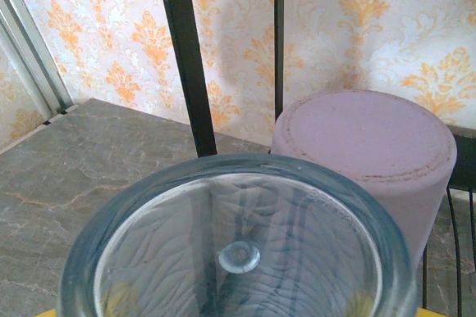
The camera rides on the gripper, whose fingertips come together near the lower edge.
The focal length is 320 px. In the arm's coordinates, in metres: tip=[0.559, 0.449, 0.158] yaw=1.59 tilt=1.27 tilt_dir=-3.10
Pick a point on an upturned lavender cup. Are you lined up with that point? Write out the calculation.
Upturned lavender cup: pixel (371, 156)
Where the gripper would land if lowered vertically: (252, 314)
Gap right in the image ≈ 0.039 m
Gap up in the image ≈ 0.036 m
Image right, in the arm's axes = (cos(yaw), sin(yaw)) = (cos(1.59), sin(1.59)) = (-0.019, 1.000)
Image up, in the arm's axes = (-sin(yaw), cos(yaw)) = (-1.000, -0.019)
Move = gap right × image right + gap up × image up = 0.039 × (-0.019, 1.000) + 0.036 × (-1.000, -0.019) = (-0.037, 0.038) m
New position = tip + move = (0.559, 0.449) + (-0.037, 0.038) = (0.522, 0.487) m
Length of the move = √((-0.037)² + 0.038²) = 0.053 m
Lined up (within 0.02 m)? 0.053 ≥ 0.02, so no
